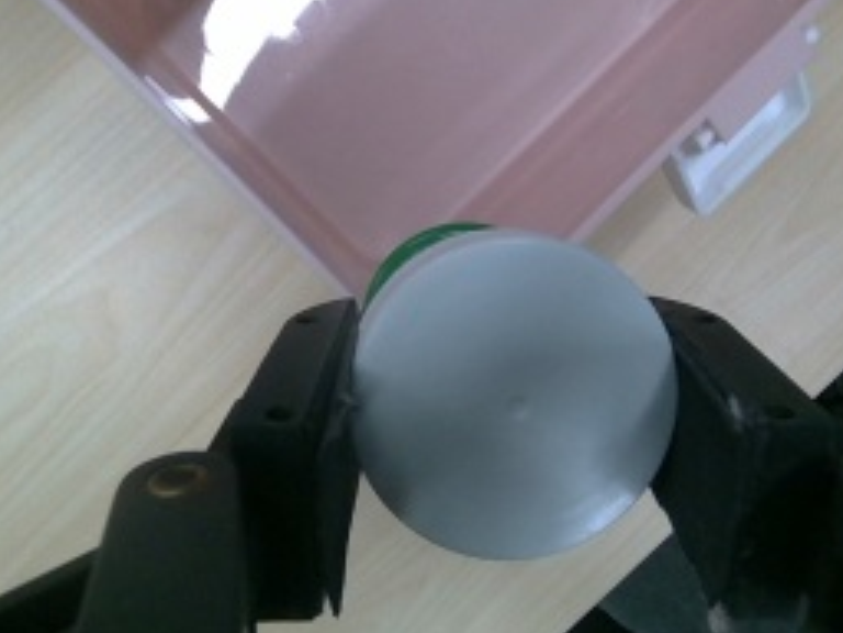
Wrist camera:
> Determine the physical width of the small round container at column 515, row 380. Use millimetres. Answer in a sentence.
Edge to edge, the small round container at column 515, row 380 spans 40 millimetres.
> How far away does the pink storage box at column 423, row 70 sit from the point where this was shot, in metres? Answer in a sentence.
The pink storage box at column 423, row 70 is at a depth of 0.281 metres.
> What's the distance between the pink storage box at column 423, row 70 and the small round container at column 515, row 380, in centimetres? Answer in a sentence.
Taking depth into account, the pink storage box at column 423, row 70 and the small round container at column 515, row 380 are 21.9 centimetres apart.
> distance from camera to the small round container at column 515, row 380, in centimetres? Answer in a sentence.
The depth of the small round container at column 515, row 380 is 8.9 centimetres.
